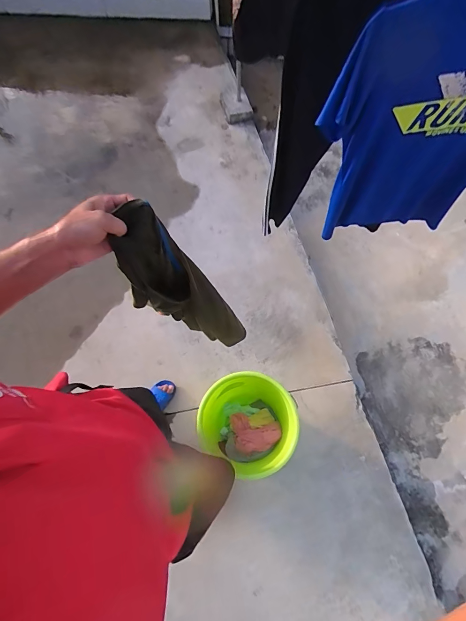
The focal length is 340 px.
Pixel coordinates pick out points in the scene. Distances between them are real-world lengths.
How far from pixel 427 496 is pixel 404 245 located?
1.35 metres

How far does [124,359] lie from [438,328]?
1.71 m

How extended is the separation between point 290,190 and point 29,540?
4.321 ft

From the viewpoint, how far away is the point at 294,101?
1.04m

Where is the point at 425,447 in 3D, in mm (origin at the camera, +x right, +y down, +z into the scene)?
(959, 684, 1674)

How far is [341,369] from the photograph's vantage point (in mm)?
1571

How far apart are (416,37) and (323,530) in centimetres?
156.1

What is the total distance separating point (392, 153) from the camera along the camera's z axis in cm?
73.0

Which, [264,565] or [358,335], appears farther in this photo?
[358,335]

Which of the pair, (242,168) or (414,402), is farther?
(242,168)

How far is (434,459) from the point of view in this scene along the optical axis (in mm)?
1653

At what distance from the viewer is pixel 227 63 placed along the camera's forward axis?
7.377ft

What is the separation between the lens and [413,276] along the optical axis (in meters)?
1.99

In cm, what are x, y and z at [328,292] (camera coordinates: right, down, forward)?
(57.0, -10.7, 199.6)

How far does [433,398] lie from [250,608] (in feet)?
4.25

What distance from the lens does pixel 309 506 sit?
136.6 centimetres

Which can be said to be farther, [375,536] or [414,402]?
[414,402]

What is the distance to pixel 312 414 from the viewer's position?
154.5 centimetres

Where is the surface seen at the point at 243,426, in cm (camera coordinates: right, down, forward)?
(4.4, 48.0, 138.5)

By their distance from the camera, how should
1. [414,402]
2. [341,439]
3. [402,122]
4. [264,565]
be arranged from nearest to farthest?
1. [402,122]
2. [264,565]
3. [341,439]
4. [414,402]

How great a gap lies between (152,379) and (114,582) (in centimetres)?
135.2

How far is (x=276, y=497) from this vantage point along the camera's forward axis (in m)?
1.39

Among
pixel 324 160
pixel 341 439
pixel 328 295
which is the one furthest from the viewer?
pixel 324 160
